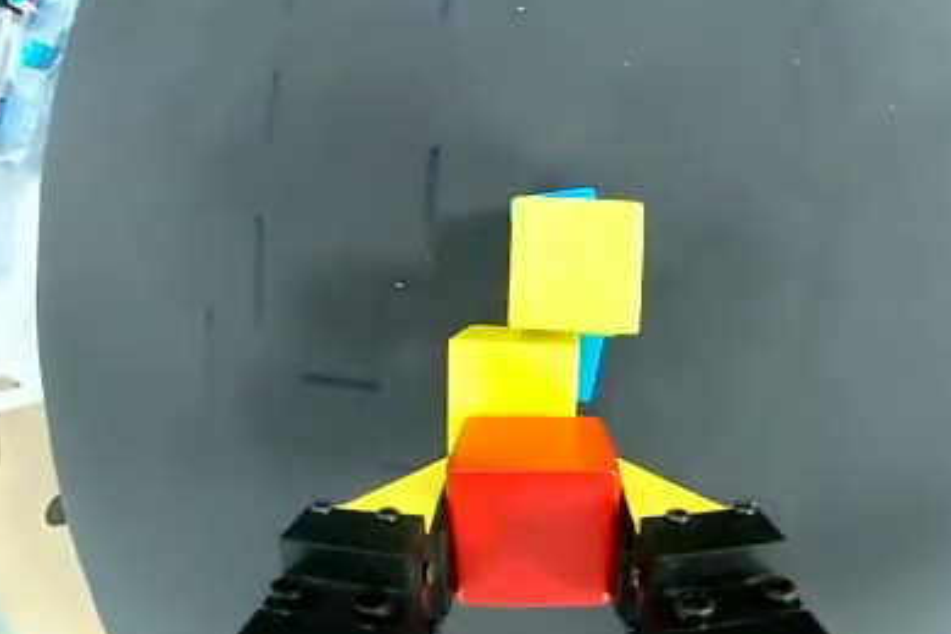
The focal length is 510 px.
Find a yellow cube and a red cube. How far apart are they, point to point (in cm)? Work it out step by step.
Yellow cube: at (574, 267), depth ≈ 11.6 cm
Red cube: at (532, 479), depth ≈ 8.7 cm
Offset across the image ≈ 3.9 cm
Depth offset = 11.6 - 8.7 = 2.9 cm
Total distance = sqrt(offset across the image^2 + depth offset^2) = sqrt(3.9^2 + 2.9^2) = 4.9 cm
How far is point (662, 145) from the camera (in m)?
0.20
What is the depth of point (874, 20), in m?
0.19
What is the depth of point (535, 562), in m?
0.09
